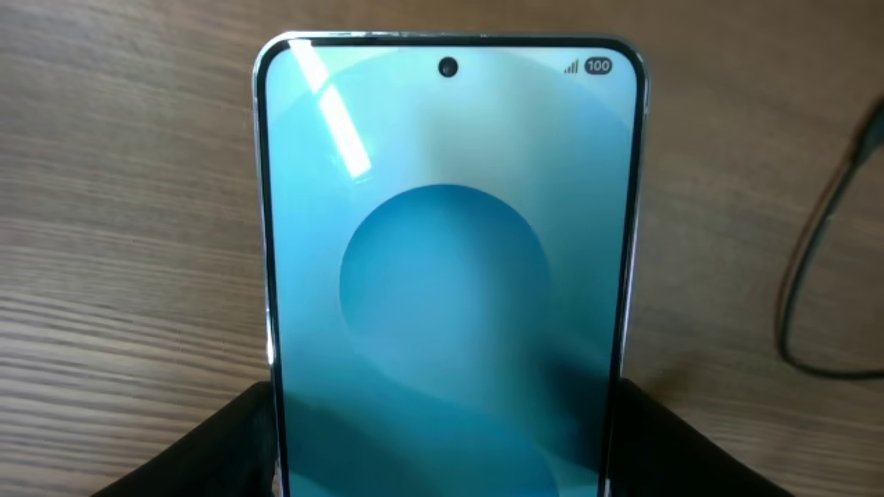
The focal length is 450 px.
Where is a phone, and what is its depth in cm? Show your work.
Pixel: (449, 142)
Opposite edges: (265, 265), (630, 265)
Span in pixels = 630 - 265 = 365 px
Actual span: about 6.8 cm
Distance from the camera = focal length * actual span / span in pixels = 450 * 6.8 / 365 = 8.4 cm
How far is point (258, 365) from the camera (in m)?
0.224
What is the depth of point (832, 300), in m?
0.276
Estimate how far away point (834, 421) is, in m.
0.306
